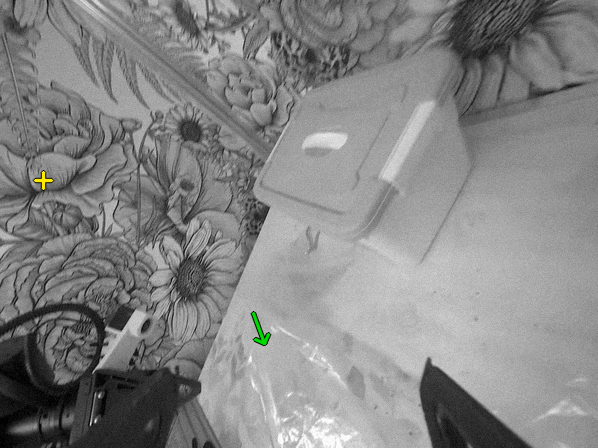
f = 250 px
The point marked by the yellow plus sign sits 53.5 cm from the camera.
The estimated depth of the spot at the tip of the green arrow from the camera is 57.3 cm.
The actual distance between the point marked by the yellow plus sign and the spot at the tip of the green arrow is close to 57.7 cm.
